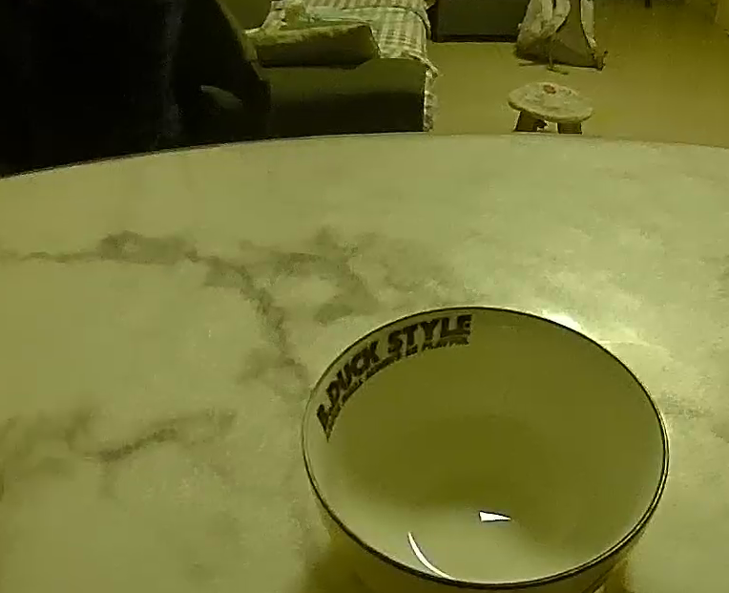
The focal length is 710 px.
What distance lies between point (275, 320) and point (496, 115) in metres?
2.154

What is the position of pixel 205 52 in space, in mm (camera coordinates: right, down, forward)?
(-268, -417, 1133)

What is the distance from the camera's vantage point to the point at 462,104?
8.022 ft

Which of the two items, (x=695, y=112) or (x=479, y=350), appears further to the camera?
(x=695, y=112)

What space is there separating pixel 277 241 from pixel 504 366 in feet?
0.697

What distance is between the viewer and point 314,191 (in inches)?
19.86

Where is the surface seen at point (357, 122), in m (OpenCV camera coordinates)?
(-0.018, -0.324, 1.296)

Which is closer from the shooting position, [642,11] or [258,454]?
[258,454]

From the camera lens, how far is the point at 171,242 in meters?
0.463

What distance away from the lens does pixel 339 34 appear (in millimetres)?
1285

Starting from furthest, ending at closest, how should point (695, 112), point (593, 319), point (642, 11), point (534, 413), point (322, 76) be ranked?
point (642, 11), point (695, 112), point (322, 76), point (593, 319), point (534, 413)

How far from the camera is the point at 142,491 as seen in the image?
0.300 metres

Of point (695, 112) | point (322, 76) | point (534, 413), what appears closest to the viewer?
point (534, 413)

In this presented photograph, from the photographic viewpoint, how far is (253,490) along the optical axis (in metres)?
0.298

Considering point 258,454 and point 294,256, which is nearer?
point 258,454

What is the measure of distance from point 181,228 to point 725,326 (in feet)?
1.151

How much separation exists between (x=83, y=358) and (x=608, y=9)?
411.3 cm

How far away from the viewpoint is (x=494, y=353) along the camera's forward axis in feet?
0.945

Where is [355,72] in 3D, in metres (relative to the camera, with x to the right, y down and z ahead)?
(-0.024, -0.423, 1.292)

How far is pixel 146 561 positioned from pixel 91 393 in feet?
0.370

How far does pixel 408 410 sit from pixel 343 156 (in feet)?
1.015

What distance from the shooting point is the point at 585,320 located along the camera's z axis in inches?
14.95

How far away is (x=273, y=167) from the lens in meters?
0.538
